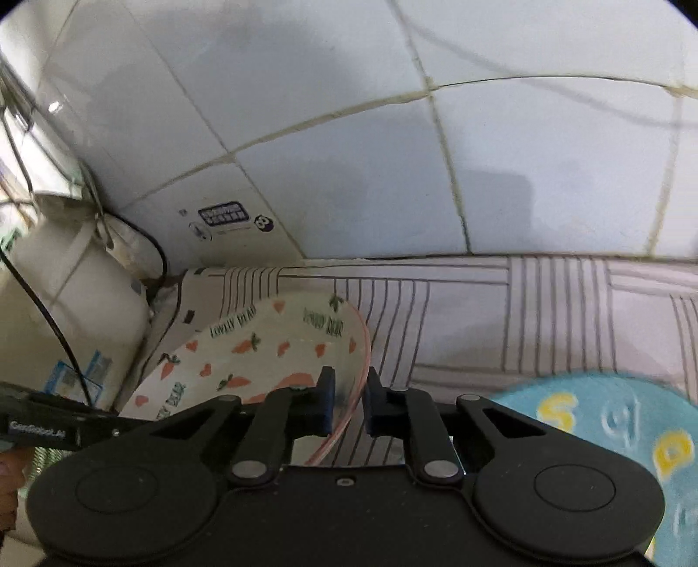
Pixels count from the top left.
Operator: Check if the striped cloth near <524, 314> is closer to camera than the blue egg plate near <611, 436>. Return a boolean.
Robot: False
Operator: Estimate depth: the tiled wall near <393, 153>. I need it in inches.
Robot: 7.2 inches.
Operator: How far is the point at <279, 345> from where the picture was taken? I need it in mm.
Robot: 209 millimetres.
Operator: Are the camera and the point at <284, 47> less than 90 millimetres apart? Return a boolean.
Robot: False
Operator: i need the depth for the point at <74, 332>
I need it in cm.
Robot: 24.6 centimetres.
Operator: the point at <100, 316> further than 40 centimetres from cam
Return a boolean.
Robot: False
